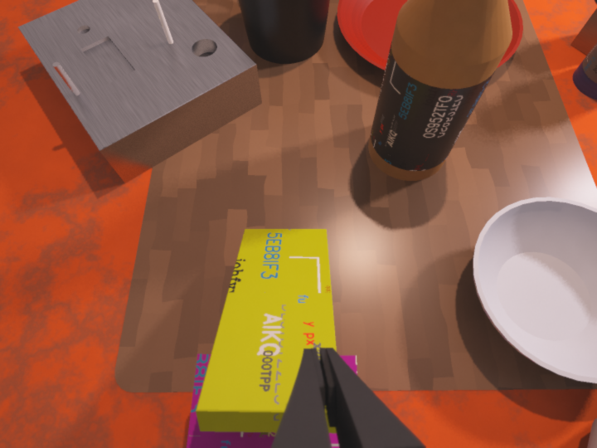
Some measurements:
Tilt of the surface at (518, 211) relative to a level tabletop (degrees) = 68
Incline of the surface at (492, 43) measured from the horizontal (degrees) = 59
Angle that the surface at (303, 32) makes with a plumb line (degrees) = 4
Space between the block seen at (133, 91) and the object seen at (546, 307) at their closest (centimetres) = 22
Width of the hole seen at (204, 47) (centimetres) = 2
